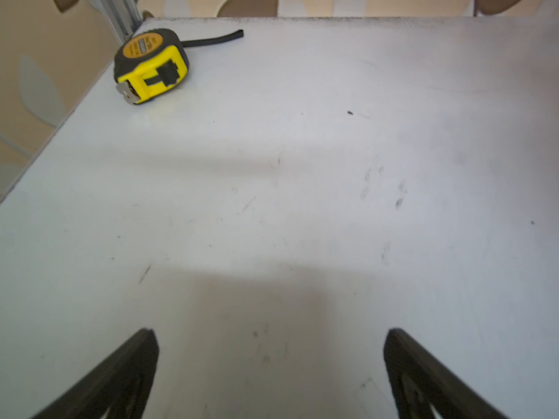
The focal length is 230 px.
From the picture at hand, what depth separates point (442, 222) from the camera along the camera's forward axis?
0.163 m

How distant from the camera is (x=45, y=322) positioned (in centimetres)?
13.8

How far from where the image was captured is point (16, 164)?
0.809ft

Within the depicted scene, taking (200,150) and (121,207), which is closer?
(121,207)

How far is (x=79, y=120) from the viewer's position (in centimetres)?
23.0

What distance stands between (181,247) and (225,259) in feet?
0.109

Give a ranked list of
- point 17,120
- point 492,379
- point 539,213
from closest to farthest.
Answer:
point 492,379
point 539,213
point 17,120

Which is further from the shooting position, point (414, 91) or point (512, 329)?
point (414, 91)

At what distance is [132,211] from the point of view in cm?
17.5

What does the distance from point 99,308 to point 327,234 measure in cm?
15.2

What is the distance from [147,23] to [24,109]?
7.55 inches

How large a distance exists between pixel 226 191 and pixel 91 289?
106 millimetres

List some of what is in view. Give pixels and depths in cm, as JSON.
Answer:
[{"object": "yellow tape measure", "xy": [150, 65], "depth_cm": 21.5}]

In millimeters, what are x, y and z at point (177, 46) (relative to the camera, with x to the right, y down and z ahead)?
(-102, -152, 229)

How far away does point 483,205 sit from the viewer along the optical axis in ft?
0.552

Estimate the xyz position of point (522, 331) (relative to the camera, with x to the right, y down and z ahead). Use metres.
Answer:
(0.131, 0.061, 0.131)

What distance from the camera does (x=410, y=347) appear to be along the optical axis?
82mm

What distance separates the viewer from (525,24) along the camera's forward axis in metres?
0.285
